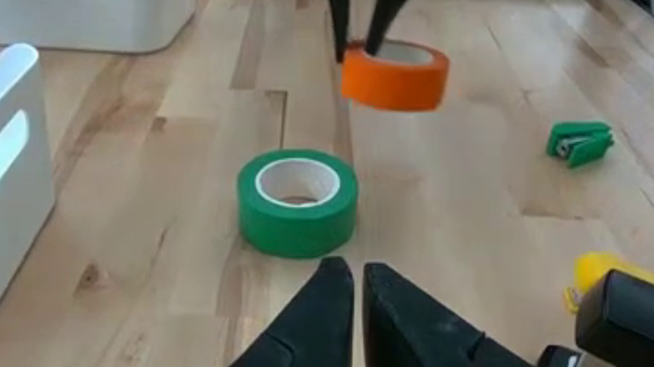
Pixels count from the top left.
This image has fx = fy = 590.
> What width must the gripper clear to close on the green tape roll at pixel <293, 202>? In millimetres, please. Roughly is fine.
56mm
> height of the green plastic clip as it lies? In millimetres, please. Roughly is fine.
18mm
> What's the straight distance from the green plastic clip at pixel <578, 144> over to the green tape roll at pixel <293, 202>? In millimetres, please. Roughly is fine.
180mm
